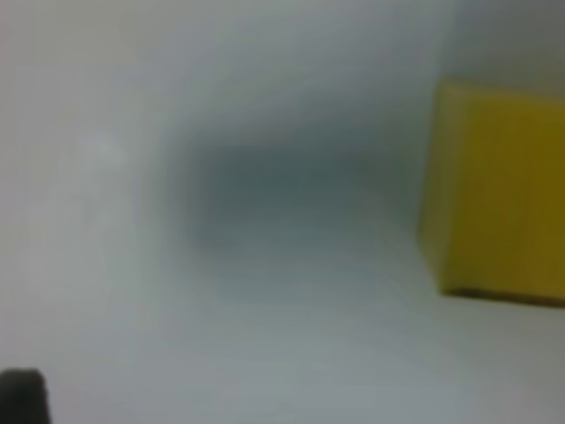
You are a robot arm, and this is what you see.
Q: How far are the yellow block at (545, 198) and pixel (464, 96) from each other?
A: 25 millimetres
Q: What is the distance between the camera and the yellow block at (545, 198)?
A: 139 millimetres
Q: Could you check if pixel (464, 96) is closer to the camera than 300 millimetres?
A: yes
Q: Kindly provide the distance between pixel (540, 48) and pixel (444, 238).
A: 59 millimetres
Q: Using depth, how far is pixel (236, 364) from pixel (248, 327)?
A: 11 millimetres
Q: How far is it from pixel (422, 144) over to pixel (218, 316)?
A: 66 millimetres
